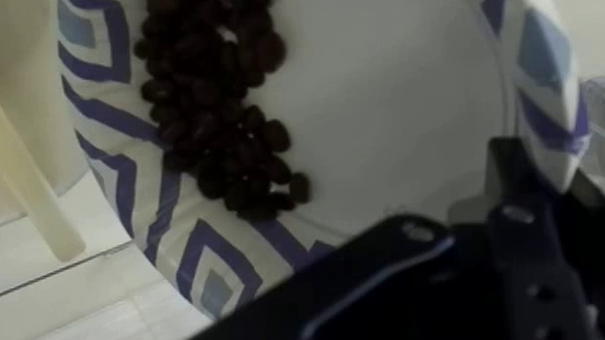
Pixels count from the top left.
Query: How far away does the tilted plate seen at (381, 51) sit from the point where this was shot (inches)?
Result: 7.3
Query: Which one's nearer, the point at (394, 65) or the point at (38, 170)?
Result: point at (394, 65)
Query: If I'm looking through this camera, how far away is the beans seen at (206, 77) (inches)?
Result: 8.1
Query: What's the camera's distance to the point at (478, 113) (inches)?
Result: 7.0
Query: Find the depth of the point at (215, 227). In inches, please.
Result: 8.4
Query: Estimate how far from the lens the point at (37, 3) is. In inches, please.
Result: 10.9
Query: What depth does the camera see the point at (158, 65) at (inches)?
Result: 8.1
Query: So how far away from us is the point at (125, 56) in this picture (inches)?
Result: 8.0
